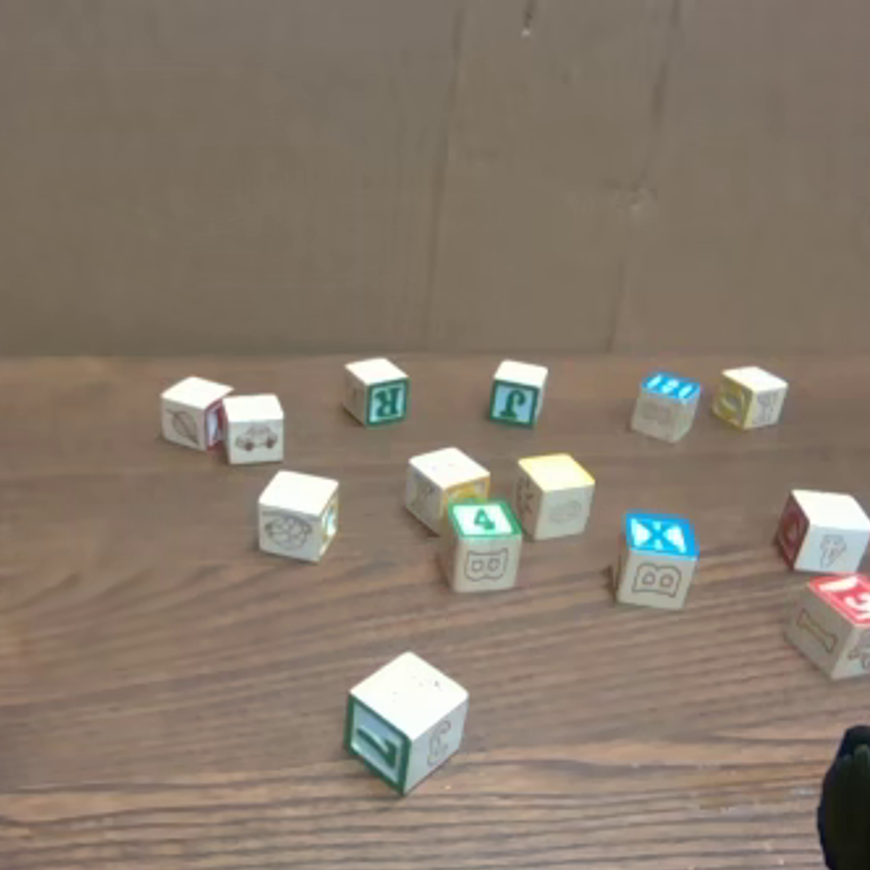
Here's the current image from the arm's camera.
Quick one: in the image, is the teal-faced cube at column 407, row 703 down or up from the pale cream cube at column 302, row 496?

down

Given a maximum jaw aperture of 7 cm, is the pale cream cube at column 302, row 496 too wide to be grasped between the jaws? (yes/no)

no

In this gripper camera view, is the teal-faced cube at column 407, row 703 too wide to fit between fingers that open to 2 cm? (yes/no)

yes

